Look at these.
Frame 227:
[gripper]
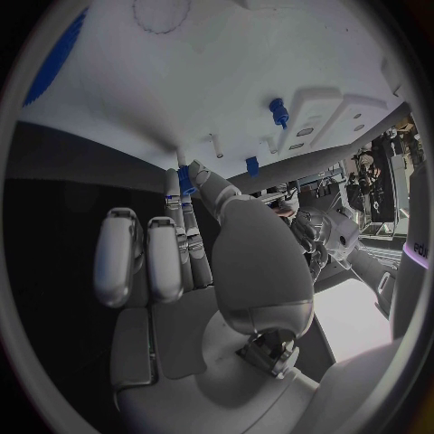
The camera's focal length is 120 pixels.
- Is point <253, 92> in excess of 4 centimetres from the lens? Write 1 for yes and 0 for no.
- 1
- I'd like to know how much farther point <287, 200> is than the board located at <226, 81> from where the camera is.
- 129.8 centimetres
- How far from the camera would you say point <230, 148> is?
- 14.5 centimetres
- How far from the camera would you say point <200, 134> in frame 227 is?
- 10.9 centimetres
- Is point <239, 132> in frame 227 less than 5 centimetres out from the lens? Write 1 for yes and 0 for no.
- 0
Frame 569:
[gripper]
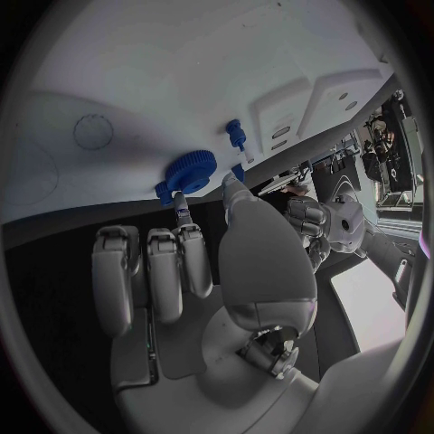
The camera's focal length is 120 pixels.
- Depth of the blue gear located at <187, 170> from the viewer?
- 11.4 centimetres
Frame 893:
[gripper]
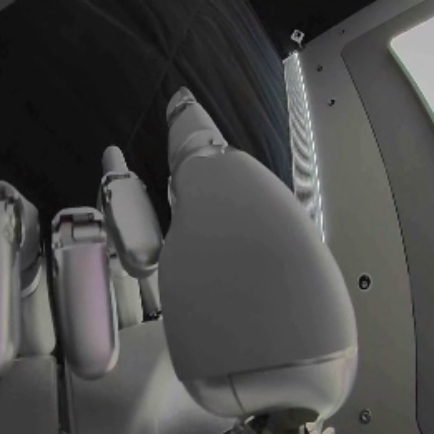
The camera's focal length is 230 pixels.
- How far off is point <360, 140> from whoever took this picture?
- 171.7 centimetres
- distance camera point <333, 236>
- 158.2 centimetres
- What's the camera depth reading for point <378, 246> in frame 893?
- 135.9 centimetres
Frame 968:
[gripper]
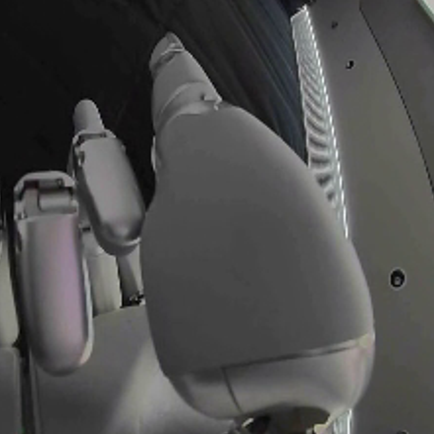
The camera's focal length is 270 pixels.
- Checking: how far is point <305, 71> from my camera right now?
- 232.5 centimetres
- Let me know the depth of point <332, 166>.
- 184.2 centimetres
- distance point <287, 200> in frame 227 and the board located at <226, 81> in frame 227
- 158.9 centimetres
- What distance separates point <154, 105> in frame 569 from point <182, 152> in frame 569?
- 5.6 centimetres
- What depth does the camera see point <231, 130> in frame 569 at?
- 9.1 centimetres
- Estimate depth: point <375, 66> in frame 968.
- 183.7 centimetres
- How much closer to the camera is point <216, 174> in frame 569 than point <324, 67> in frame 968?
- 200.9 centimetres
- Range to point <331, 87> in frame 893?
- 212.8 centimetres
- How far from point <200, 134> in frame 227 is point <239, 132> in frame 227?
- 4.3 centimetres
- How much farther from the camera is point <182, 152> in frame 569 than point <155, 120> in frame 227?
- 2.9 centimetres
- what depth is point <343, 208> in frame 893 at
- 161.1 centimetres
